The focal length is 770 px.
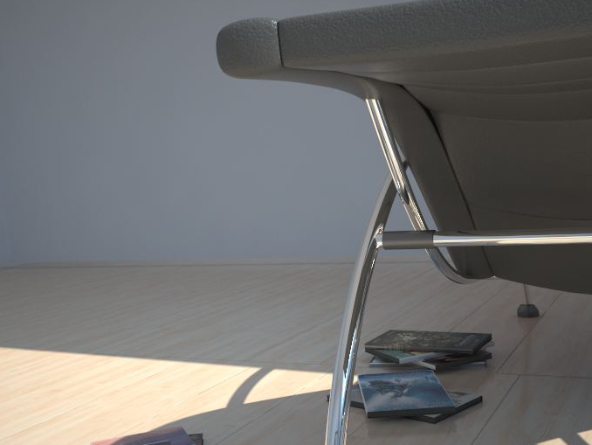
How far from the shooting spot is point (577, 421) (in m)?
1.57

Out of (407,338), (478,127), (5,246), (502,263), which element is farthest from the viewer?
(5,246)

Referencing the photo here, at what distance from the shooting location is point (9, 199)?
229 inches

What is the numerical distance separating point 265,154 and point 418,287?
167 centimetres

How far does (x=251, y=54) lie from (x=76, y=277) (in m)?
4.40

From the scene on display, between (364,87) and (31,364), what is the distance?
5.94 ft

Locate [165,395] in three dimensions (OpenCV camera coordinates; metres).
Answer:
(-0.34, 0.45, 1.99)

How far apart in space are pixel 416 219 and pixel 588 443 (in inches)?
21.8

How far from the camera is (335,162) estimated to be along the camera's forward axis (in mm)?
4625

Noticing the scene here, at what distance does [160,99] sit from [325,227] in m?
1.43

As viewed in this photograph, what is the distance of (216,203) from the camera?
5.02 meters

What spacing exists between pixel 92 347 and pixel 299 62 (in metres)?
2.15

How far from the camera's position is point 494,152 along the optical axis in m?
1.31

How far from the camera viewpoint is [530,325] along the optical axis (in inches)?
99.3

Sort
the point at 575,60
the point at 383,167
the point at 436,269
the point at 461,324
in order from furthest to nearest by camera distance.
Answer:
the point at 383,167 > the point at 436,269 > the point at 461,324 > the point at 575,60

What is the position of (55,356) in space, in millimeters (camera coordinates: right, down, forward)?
(-803, 446, 2570)

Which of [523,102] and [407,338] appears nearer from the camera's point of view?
[523,102]

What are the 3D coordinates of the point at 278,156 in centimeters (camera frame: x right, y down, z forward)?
(-10, -41, 479)

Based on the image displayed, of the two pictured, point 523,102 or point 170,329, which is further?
point 170,329

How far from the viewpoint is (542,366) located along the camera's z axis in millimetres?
2008

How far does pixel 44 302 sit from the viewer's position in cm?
389

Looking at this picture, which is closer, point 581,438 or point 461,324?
point 581,438

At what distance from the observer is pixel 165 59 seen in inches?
201
